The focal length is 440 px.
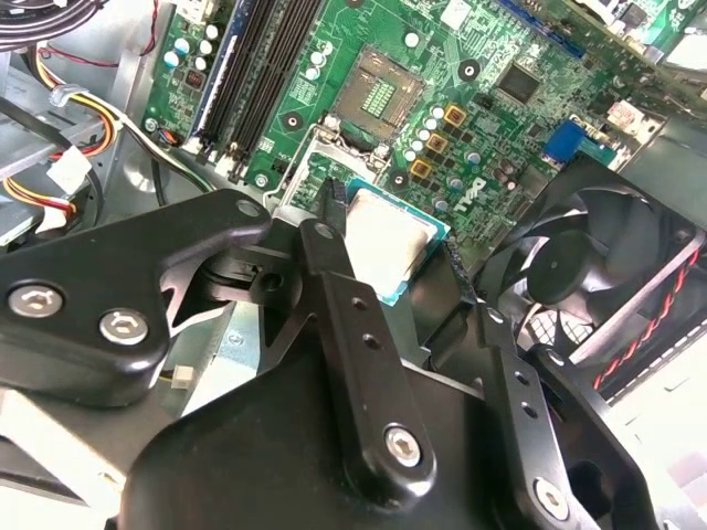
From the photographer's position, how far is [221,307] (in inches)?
4.12

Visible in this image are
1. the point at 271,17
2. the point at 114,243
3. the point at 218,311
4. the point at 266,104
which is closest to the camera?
the point at 114,243

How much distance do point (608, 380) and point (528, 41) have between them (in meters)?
0.183

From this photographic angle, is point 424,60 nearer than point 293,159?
Yes

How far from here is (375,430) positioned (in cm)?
6.4

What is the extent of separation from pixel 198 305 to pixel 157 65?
0.668 feet

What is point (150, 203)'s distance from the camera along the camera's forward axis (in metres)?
0.301

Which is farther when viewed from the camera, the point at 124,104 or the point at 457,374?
the point at 124,104

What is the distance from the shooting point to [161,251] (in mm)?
83

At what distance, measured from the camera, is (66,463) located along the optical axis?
0.205ft

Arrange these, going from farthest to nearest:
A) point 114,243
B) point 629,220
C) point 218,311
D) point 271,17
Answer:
point 271,17 > point 629,220 > point 218,311 > point 114,243

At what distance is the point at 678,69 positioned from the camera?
0.222m

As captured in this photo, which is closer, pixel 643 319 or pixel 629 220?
pixel 643 319

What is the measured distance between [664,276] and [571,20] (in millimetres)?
114

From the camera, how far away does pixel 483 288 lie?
0.245 metres

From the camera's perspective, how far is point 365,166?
0.271 m

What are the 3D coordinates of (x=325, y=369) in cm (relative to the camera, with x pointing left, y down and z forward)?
(0.5, 2.0, 7.9)

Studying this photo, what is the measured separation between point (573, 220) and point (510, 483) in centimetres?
17.7

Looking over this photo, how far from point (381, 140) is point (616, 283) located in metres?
0.152

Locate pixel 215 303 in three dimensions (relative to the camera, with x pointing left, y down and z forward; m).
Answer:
(0.033, 0.010, 0.105)

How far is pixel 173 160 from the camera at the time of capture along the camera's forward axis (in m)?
0.270

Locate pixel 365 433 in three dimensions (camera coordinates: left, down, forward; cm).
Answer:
(-0.2, 2.5, 6.3)
